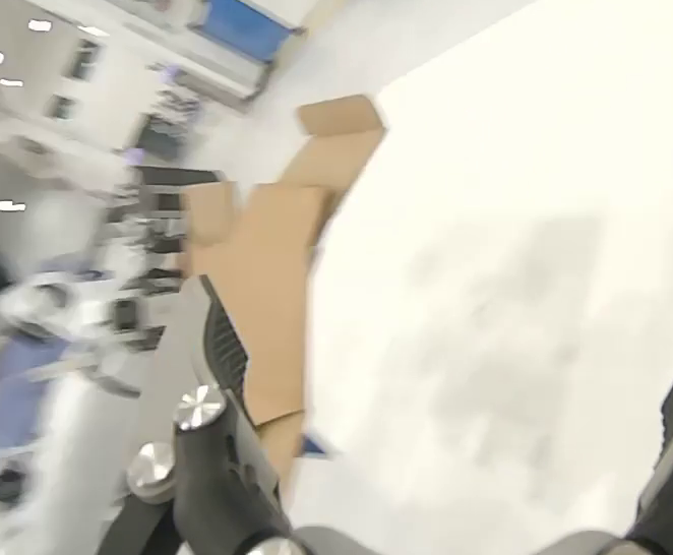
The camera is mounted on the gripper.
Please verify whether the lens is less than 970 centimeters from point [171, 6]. Yes.
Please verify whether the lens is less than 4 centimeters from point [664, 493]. No.
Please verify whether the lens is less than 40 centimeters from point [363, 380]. No.
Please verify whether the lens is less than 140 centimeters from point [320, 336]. Yes.
